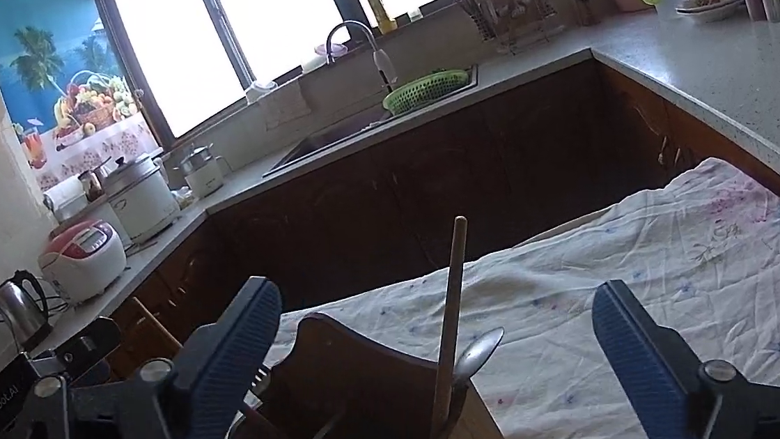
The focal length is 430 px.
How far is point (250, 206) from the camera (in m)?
1.400
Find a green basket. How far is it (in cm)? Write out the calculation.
Position in the image: (422, 92)
Opposite edges: (385, 108), (468, 72)
Apparent size = √((468 - 385)² + (108 - 72)²) = 90 px
True size ≈ 28.8 cm
Depth = focal length × true size / apparent size = 430 × 28.8 / 90 = 137.6 cm
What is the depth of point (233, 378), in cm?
8.3
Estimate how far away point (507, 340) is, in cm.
37.8
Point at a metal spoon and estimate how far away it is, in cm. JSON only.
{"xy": [484, 350], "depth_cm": 17.5}
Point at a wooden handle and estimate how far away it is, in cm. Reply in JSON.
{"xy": [441, 403], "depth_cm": 16.8}
